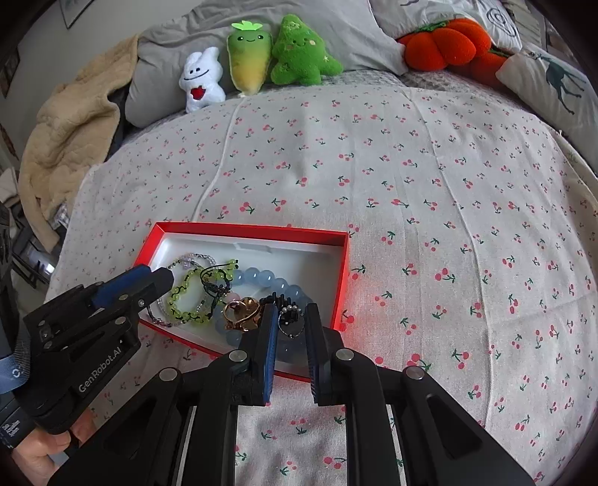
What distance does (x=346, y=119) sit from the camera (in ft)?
0.91

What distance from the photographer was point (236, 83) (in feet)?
1.41

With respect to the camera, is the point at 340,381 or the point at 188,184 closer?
the point at 340,381

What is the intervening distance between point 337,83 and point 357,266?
1.452 feet

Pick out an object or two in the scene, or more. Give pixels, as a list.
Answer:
- beige blanket (75,127)

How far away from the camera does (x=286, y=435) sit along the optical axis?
4.91 inches

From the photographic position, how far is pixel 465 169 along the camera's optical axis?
0.21 meters

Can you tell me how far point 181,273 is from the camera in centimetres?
18.3

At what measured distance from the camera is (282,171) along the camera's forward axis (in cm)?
26.7

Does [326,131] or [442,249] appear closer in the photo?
[442,249]

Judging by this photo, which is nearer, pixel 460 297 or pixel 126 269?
pixel 460 297

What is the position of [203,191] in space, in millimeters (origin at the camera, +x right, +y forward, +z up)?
(-119, 285, 82)

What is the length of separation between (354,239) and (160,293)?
0.535 feet

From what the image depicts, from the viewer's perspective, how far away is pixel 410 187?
0.721ft

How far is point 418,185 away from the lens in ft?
0.72

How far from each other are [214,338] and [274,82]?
54.8cm

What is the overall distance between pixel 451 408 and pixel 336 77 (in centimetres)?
63.3

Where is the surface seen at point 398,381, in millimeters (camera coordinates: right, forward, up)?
(35, 62, -43)
